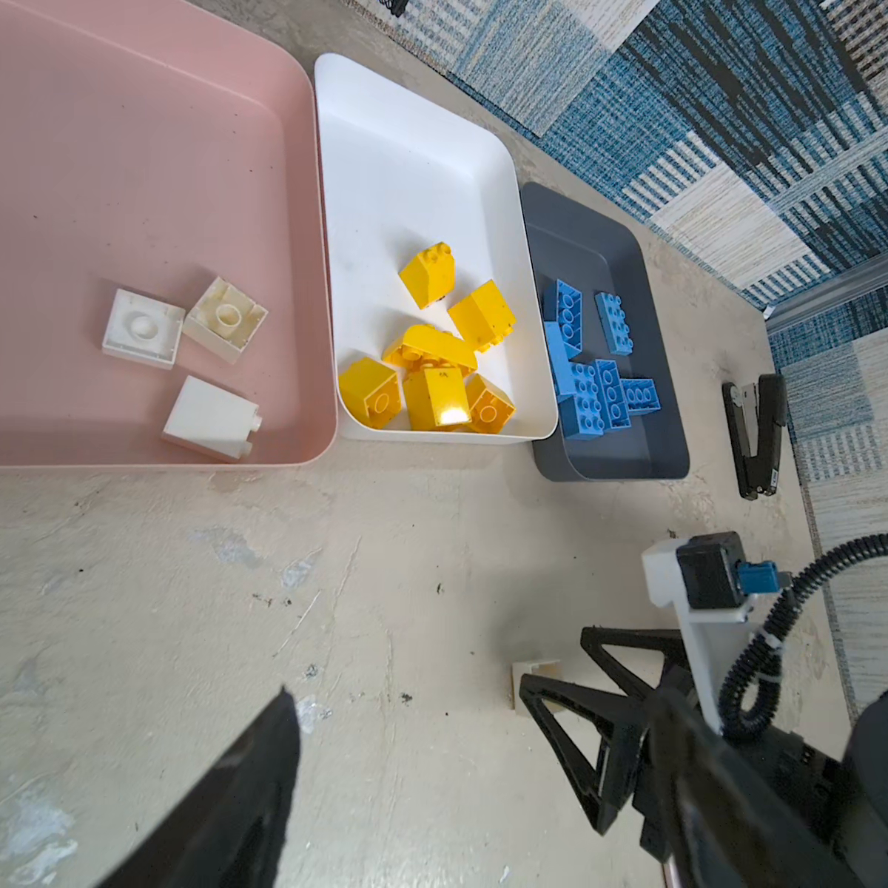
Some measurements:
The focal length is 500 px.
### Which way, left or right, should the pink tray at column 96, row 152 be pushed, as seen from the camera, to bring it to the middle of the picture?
right

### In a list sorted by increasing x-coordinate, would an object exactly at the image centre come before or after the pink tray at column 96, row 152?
after

